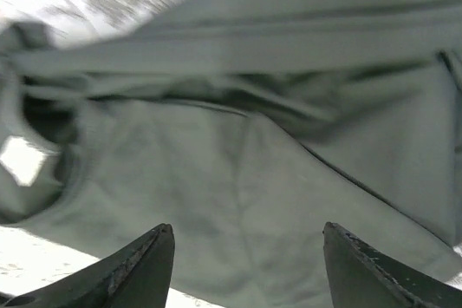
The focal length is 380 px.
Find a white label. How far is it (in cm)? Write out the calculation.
Location: (20, 156)
Opposite edges: (1, 148), (38, 171)
Apparent size = √((38 - 1)² + (171 - 148)²) = 44 px
Actual size ≈ 3.0 cm
Distance from the camera = focal length · actual size / apparent size = 380 · 3.0 / 44 = 25.9 cm
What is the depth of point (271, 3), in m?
0.246
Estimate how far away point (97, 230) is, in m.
0.307
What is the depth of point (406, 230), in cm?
25.6
